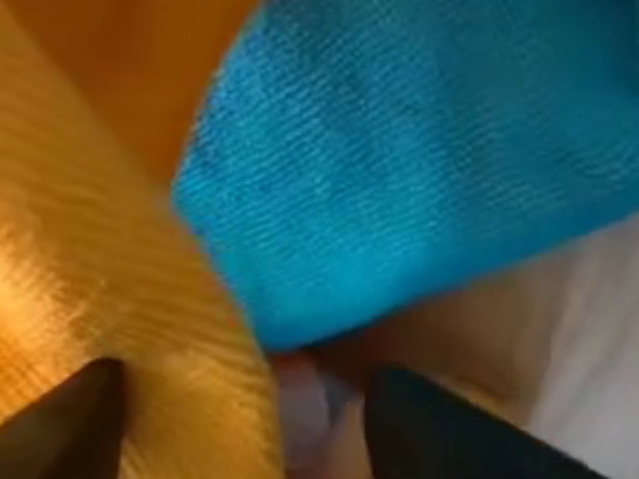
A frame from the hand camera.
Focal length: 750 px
Give me the range from the camera to pixel (x=354, y=89). I need it in centimeters. Leave out the unit.
=> 14.3
camera to pixel (x=507, y=477) distance pls
I need it in centimeters. Leave out the unit.
=> 7.4
nearer the camera? the turquoise towel @ (x=484, y=101) or pixel (x=133, y=445)
=> pixel (x=133, y=445)
Work out how far pixel (x=38, y=335) is from the turquoise towel @ (x=484, y=101). I need it in centimeters. Leave out the unit.
=> 8.5
Could you figure out which of pixel (x=431, y=289) and pixel (x=68, y=305) is farther away?
=> pixel (x=431, y=289)
Tell me if pixel (x=38, y=335) is nearer to the camera than 5.6 centimetres.
=> No
distance camera pixel (x=451, y=203)
I need it in centimeters. Leave out the unit.
=> 14.8
